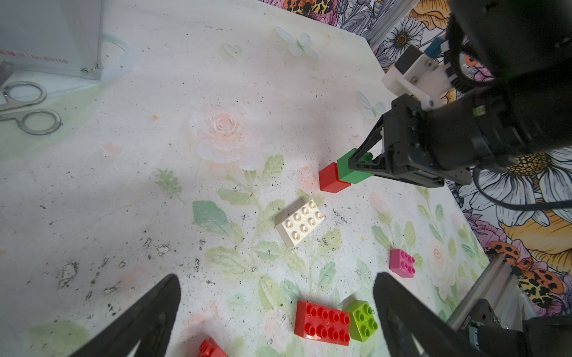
Is the small pink brick found on the right side of the jaws from the camera's view? Answer in JSON.

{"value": true}

If the hand keeps moving straight where it points, how far until the fingertips are level with the small pink brick in centimetres? A rough figure will do. Answer in JSON.

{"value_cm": 17}

